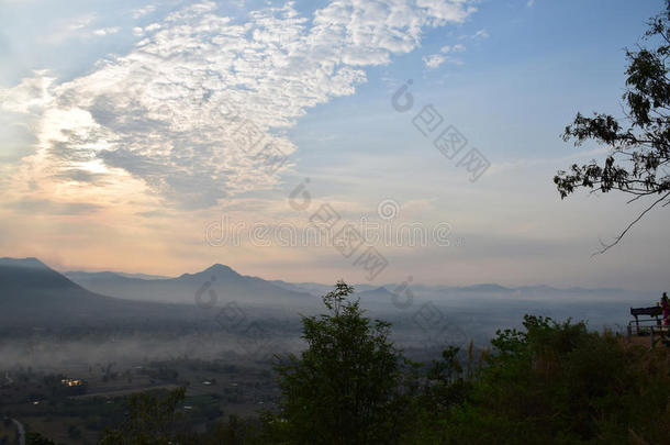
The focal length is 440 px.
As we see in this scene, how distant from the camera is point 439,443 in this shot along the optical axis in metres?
12.9

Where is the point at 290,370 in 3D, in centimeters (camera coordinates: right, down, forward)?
(-231, 769, 2277)

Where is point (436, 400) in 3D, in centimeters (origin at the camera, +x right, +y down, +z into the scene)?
(781, 1367, 3375)

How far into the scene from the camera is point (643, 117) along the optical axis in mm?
21500

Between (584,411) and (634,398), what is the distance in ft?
4.87

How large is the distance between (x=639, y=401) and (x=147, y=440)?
3637 centimetres

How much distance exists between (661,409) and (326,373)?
13122 millimetres

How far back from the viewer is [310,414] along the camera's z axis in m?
19.8

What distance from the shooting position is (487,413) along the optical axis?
1625 centimetres

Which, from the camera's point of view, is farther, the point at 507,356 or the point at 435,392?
the point at 435,392

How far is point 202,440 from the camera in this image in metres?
77.4

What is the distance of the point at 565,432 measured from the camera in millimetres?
13797

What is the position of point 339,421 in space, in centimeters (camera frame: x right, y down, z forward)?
(23, 918, 2028)

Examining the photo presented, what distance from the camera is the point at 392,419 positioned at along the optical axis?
73.1ft

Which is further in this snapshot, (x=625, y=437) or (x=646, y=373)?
(x=646, y=373)

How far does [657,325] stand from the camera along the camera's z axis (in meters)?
19.4

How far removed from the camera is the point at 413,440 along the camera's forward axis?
614 inches

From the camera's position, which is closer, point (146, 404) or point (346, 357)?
point (346, 357)

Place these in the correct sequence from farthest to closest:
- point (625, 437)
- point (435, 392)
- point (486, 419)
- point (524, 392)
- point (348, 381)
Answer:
point (435, 392)
point (348, 381)
point (524, 392)
point (486, 419)
point (625, 437)

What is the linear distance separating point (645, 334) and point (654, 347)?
26.1 ft

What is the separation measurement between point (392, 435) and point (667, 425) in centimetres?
1283

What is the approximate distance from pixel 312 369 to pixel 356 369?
221 cm

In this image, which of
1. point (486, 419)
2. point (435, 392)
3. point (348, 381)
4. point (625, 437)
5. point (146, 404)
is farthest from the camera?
point (146, 404)
